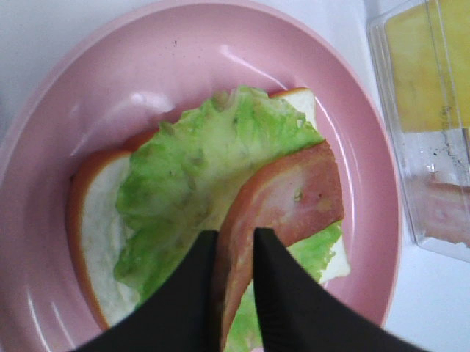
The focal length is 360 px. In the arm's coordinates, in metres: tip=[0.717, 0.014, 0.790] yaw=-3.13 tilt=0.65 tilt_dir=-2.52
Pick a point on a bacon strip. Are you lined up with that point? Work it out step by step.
Bacon strip: pixel (292, 197)
Where the gripper would land if lowered straight down: (169, 227)
Gap right in the picture ≈ 0.044 m
Gap up in the picture ≈ 0.014 m
Picture right, in the arm's axes = (cos(yaw), sin(yaw)) = (cos(-3.13), sin(-3.13)) = (-1.000, -0.012)
Picture up, in the arm's axes = (-sin(yaw), cos(yaw)) = (0.012, -1.000)
Move = gap right × picture right + gap up × picture up = 0.044 × (-1.000, -0.012) + 0.014 × (0.012, -1.000) = (-0.044, -0.015) m
Target = tip + move = (0.717, 0.014) + (-0.044, -0.015) = (0.673, -0.001) m
Length of the move = √((-0.044)² + (-0.015)²) = 0.046 m
Lined up (within 0.02 m)? 0.046 ≥ 0.02, so no
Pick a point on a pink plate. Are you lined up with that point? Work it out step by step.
Pink plate: pixel (149, 66)
Where the gripper would land if lowered straight down: (169, 227)
Gap right in the picture ≈ -0.010 m
Gap up in the picture ≈ 0.071 m
Picture right, in the arm's axes = (cos(yaw), sin(yaw)) = (cos(-3.13), sin(-3.13)) = (-1.000, -0.012)
Picture up, in the arm's axes = (-sin(yaw), cos(yaw)) = (0.012, -1.000)
Move = gap right × picture right + gap up × picture up = -0.010 × (-1.000, -0.012) + 0.071 × (0.012, -1.000) = (0.011, -0.071) m
Target = tip + move = (0.717, 0.014) + (0.011, -0.071) = (0.728, -0.057) m
Length of the move = √(0.011² + (-0.071)²) = 0.072 m
Lined up (within 0.02 m)? 0.072 ≥ 0.02, so no
